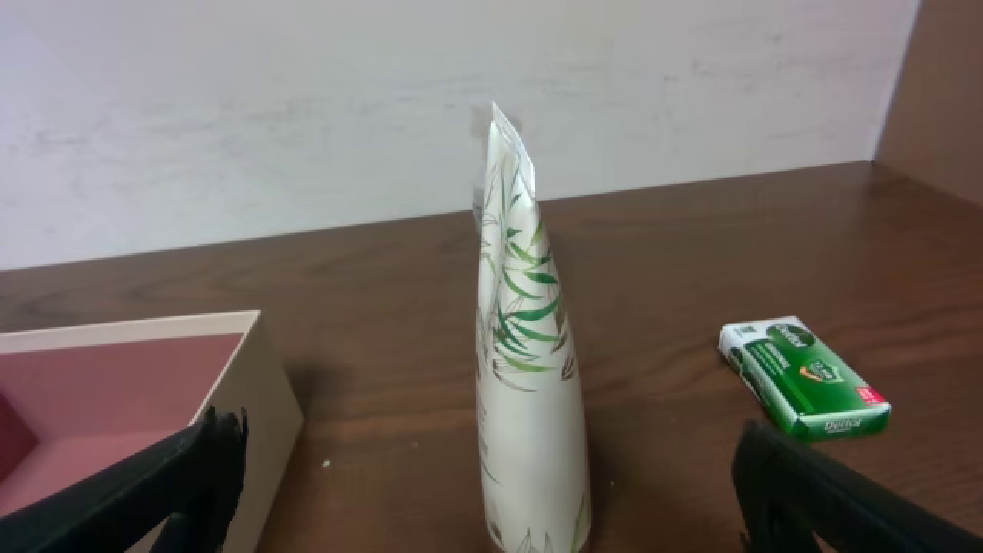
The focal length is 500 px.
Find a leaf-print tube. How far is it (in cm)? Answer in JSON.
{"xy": [530, 421], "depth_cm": 17.8}
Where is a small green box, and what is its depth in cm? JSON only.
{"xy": [820, 401], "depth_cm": 27.4}
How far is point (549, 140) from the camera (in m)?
0.567
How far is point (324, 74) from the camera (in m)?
0.512
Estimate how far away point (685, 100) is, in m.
0.559
